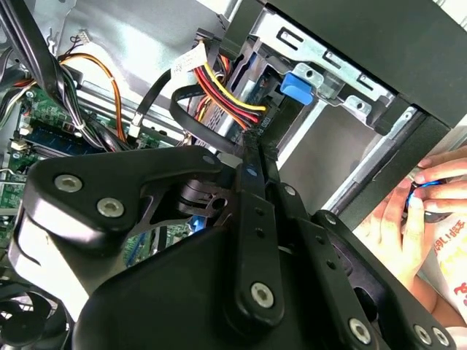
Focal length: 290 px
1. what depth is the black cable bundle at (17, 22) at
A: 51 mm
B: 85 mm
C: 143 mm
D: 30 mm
C
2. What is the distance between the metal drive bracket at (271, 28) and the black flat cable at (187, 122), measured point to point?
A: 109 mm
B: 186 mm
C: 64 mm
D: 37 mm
C
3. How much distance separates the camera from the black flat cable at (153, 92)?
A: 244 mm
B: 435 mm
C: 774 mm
A
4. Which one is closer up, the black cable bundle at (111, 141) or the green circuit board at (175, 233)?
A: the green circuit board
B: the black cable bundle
B
